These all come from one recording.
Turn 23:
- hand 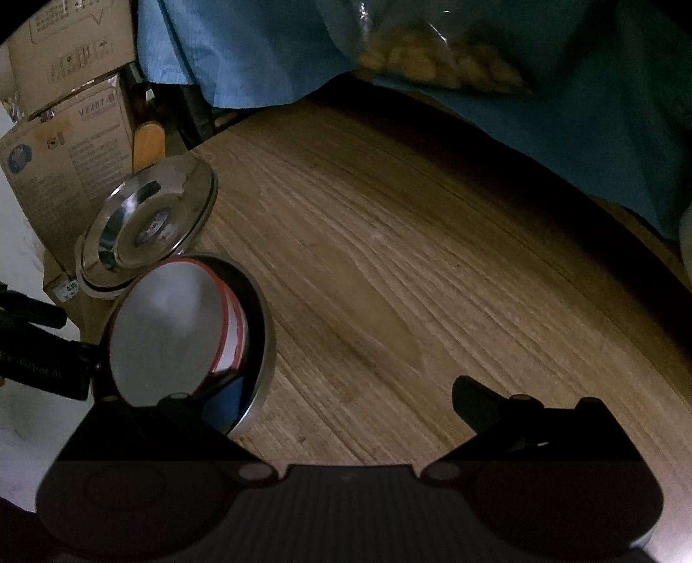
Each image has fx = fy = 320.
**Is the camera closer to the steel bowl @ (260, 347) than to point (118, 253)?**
Yep

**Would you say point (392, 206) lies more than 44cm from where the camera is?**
Nope

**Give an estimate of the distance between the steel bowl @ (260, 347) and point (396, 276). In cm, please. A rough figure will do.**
About 11cm

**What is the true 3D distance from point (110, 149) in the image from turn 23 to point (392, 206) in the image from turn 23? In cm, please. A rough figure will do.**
About 37cm

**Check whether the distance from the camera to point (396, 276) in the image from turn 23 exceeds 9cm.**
Yep

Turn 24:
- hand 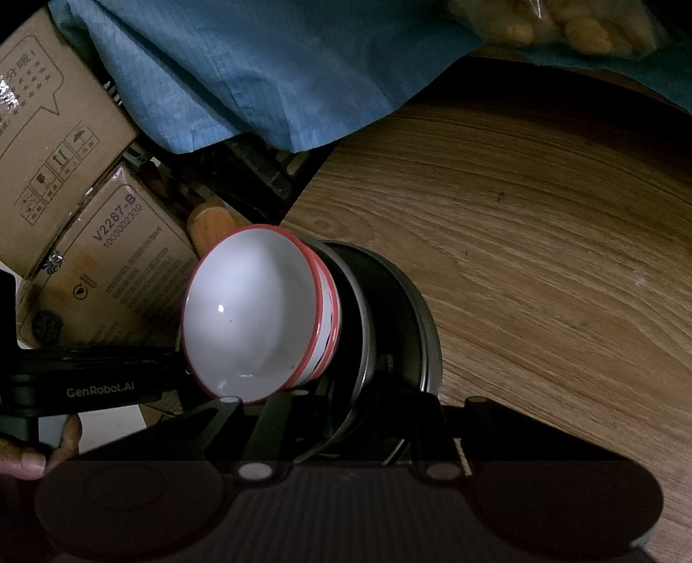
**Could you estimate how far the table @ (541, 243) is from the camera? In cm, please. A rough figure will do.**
About 16cm

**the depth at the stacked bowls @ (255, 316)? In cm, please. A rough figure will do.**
About 15cm

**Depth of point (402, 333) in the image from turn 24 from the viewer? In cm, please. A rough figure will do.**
About 14cm

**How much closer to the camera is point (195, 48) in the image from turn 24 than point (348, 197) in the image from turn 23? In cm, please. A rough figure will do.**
12cm

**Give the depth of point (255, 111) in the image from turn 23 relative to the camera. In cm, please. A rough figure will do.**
About 36cm

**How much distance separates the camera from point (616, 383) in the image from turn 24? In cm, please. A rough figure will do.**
About 12cm

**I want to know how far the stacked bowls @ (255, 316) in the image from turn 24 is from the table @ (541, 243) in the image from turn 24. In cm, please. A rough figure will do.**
About 17cm

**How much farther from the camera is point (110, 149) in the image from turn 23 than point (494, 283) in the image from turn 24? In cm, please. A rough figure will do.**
12cm

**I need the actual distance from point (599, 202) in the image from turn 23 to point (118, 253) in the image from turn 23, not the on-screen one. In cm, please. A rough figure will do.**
About 40cm

